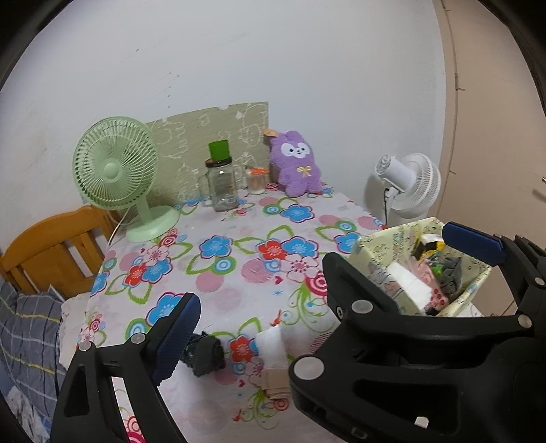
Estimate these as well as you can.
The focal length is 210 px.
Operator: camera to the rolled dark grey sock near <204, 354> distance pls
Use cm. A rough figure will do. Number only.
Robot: 21
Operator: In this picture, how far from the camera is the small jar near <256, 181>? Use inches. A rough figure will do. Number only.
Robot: 24
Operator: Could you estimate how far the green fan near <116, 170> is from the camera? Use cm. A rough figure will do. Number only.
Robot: 32
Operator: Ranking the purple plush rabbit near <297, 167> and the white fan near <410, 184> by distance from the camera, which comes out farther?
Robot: white fan
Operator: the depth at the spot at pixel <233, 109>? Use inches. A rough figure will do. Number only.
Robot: 21
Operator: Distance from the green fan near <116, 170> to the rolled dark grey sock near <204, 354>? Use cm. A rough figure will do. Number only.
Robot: 38
